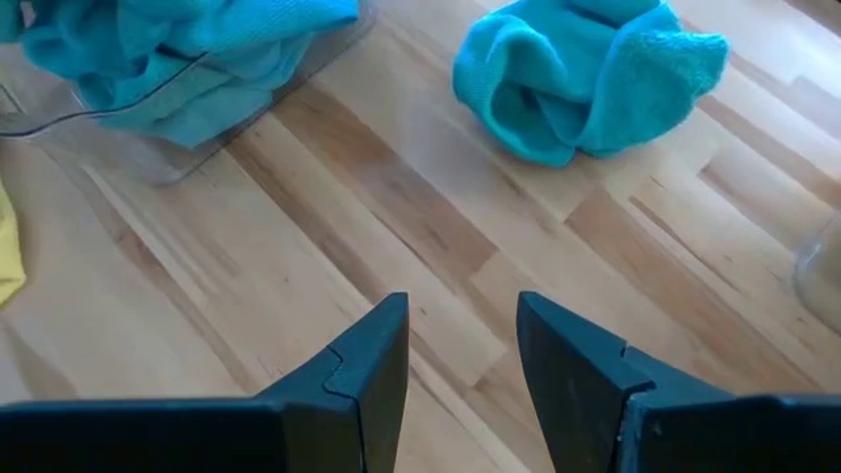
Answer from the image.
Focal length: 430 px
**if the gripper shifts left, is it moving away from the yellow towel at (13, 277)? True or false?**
False

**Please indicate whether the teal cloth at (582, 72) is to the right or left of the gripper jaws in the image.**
Right

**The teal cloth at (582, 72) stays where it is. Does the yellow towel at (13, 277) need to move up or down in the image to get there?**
Up

